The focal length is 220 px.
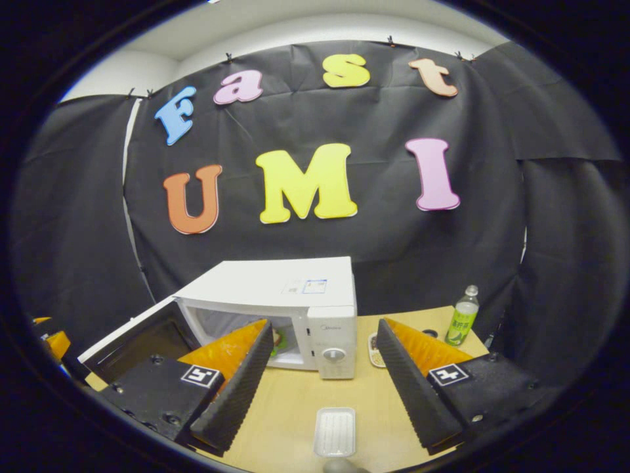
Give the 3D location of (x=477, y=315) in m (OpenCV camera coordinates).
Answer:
(0.722, 0.391, 0.663)

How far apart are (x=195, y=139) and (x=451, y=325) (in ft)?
3.867

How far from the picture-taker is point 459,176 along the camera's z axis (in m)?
0.609

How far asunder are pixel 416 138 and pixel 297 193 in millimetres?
506

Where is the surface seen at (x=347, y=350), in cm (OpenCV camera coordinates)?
(6.1, 24.2, 33.9)

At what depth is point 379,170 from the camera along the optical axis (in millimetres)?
692

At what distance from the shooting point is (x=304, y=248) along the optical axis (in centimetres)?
77.4

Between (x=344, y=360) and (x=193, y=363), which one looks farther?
(x=344, y=360)

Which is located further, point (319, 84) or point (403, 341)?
point (319, 84)

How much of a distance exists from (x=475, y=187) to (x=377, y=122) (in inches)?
18.16

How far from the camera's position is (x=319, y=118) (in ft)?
2.211

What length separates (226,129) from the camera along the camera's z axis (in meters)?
0.697

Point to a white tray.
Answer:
(334, 432)

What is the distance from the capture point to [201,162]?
0.736 m

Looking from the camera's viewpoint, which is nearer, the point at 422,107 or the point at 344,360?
the point at 344,360

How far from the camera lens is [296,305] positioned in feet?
1.165

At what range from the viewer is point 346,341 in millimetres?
332

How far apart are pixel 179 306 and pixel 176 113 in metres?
1.002
